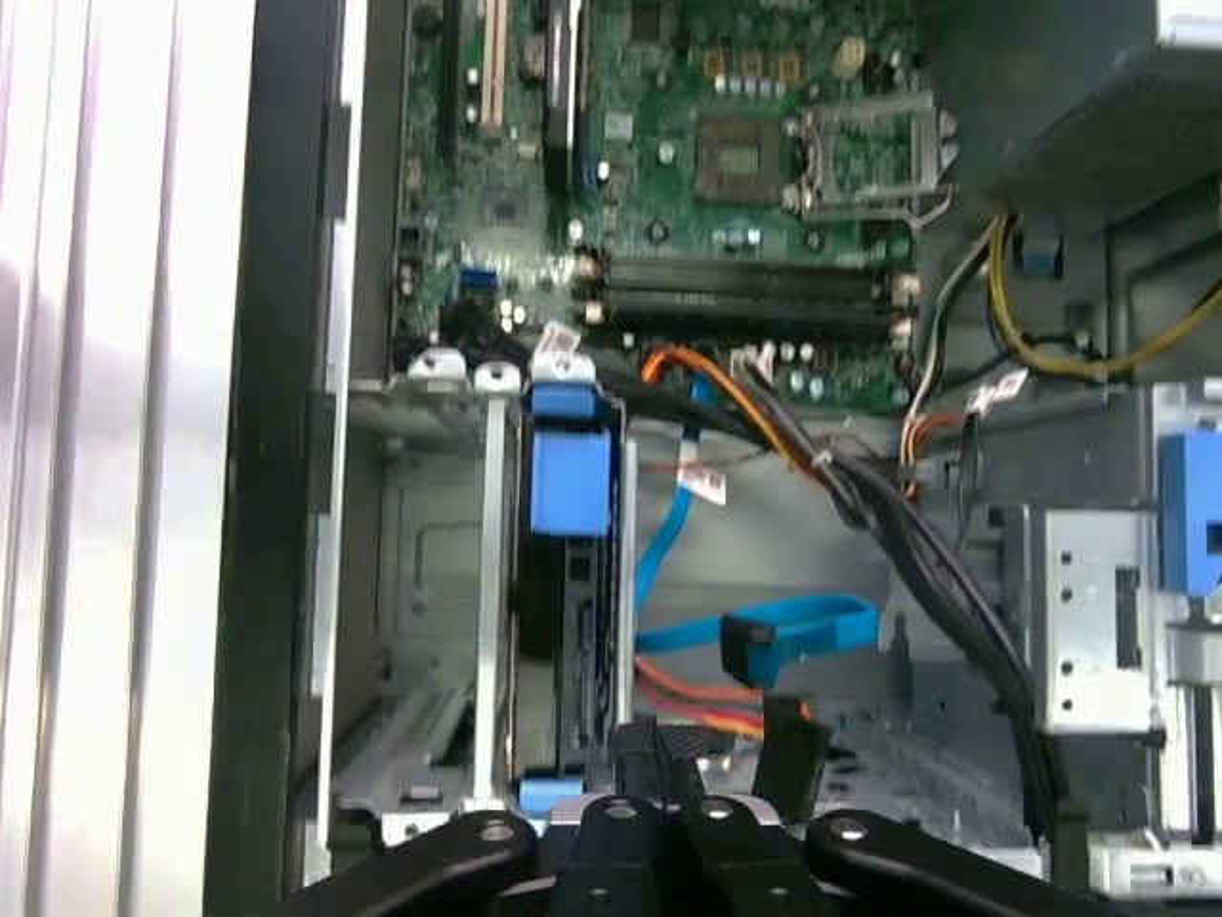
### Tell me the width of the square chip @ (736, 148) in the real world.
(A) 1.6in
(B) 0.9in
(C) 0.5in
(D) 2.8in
(A)

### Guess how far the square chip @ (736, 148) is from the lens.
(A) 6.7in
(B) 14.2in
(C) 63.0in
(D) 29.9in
(B)

